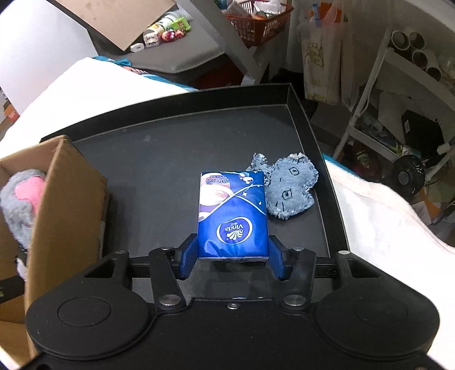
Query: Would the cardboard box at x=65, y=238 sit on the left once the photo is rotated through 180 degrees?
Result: no
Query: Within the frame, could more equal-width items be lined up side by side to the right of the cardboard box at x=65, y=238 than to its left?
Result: yes
